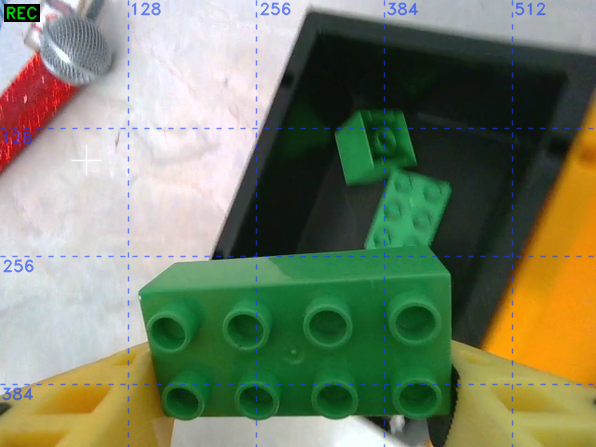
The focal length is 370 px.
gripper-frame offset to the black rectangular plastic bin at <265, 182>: Left 1.5 centimetres, up 1.3 centimetres, forward 10.0 centimetres.
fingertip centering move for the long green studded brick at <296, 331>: Left 0.1 centimetres, up 2.1 centimetres.
